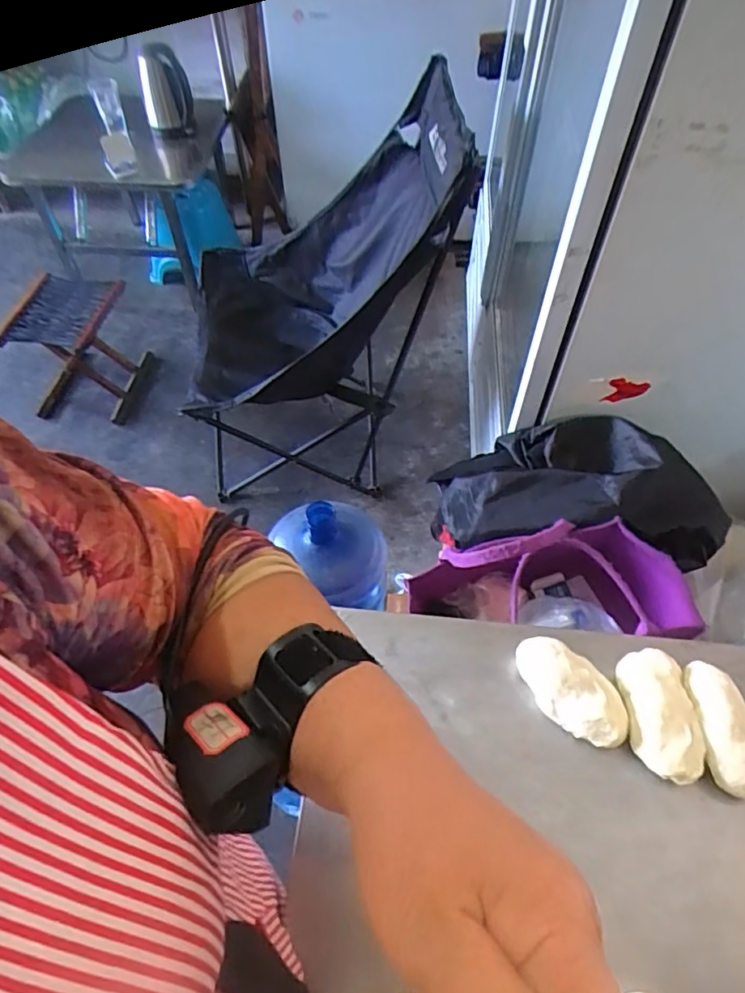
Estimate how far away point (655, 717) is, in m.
0.455
